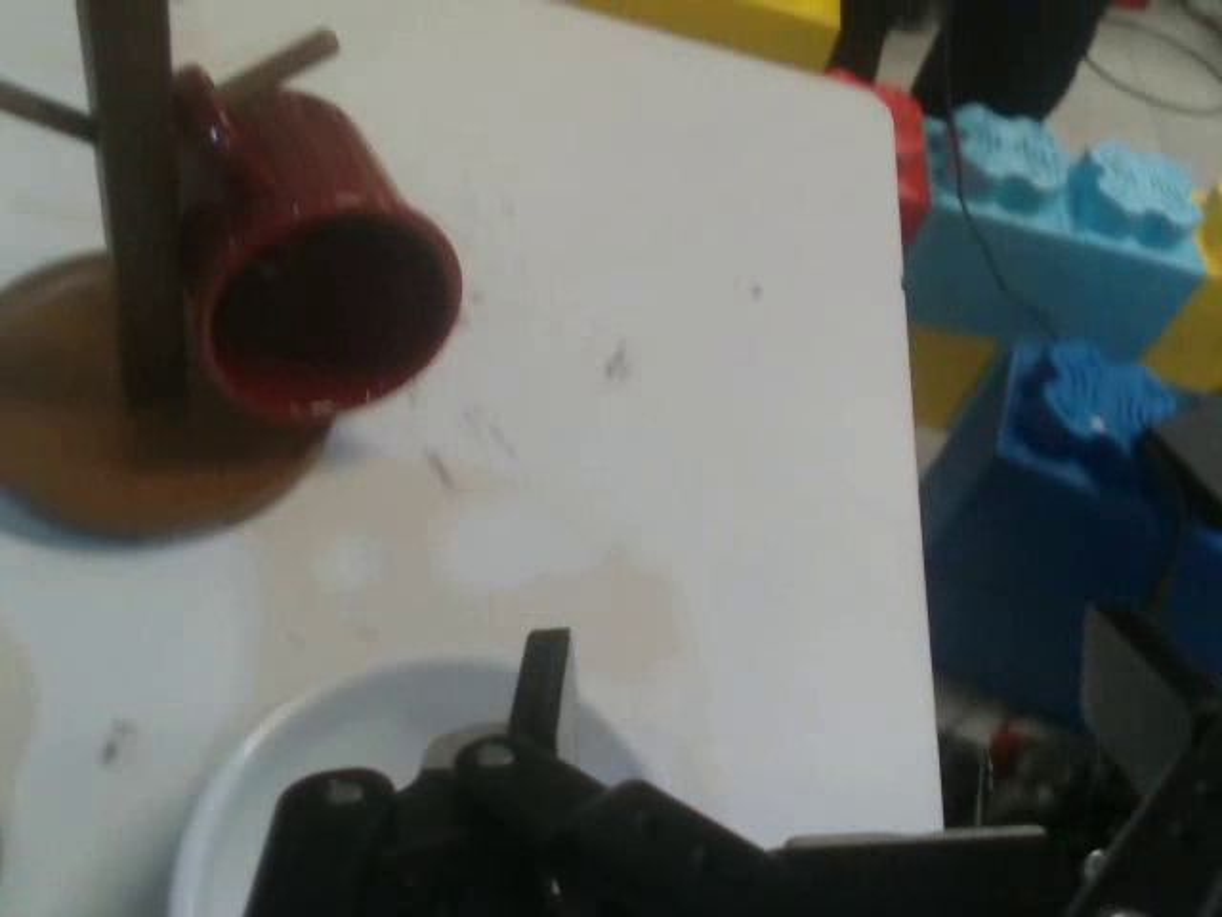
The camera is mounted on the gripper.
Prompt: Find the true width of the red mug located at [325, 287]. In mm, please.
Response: 90

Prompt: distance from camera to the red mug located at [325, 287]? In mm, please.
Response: 495

